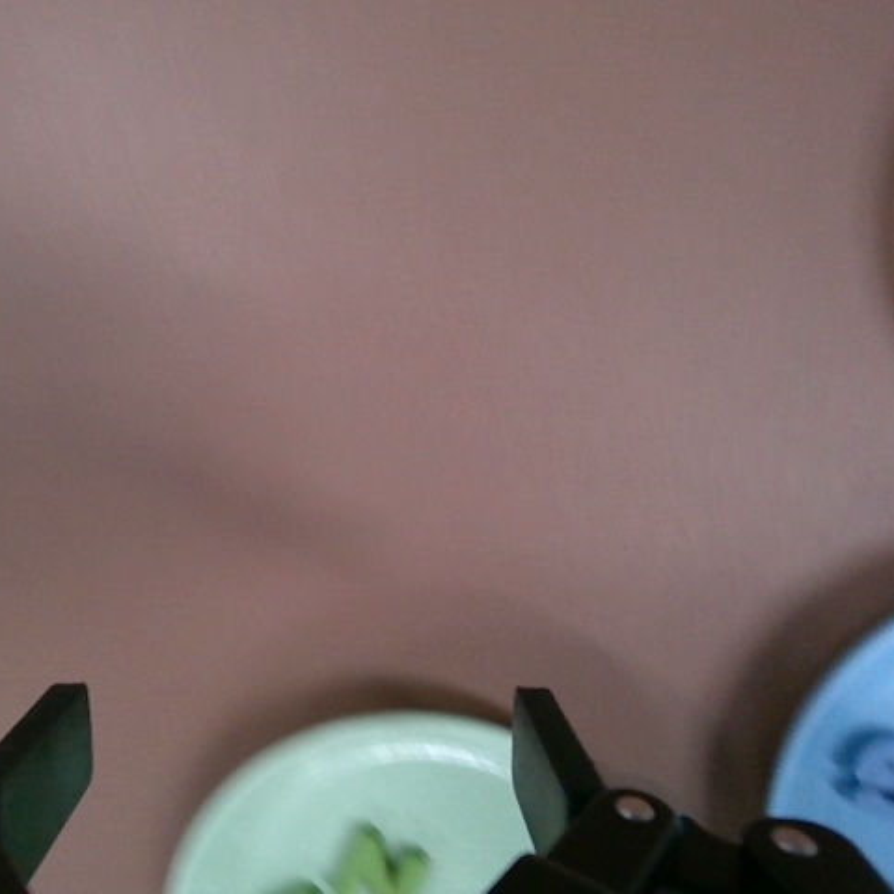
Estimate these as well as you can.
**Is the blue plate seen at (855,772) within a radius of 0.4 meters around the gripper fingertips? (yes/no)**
Yes.

